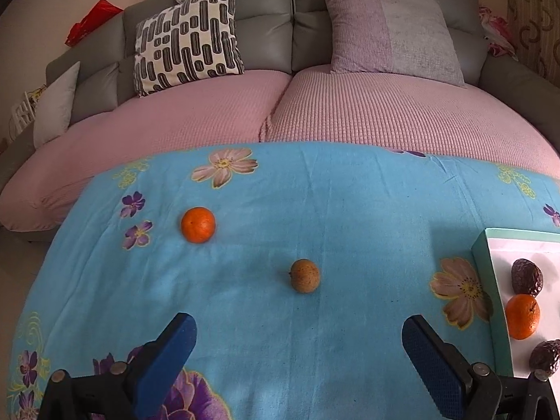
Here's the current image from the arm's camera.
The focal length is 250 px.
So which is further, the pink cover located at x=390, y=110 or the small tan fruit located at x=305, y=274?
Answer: The pink cover.
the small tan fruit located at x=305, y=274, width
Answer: Around 0.9 inches.
